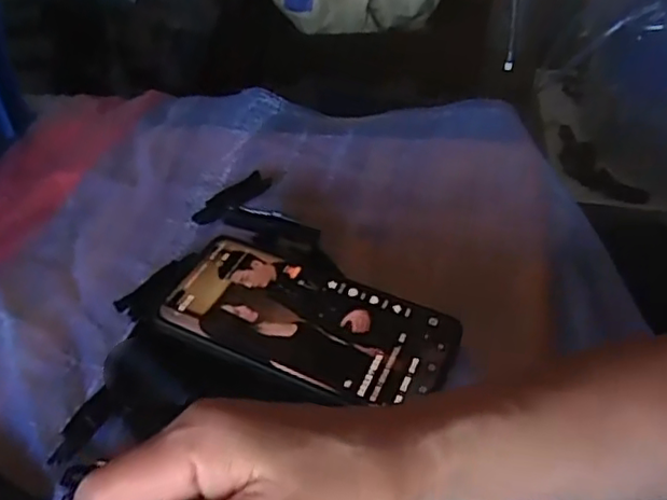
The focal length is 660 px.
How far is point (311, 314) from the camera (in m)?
0.374
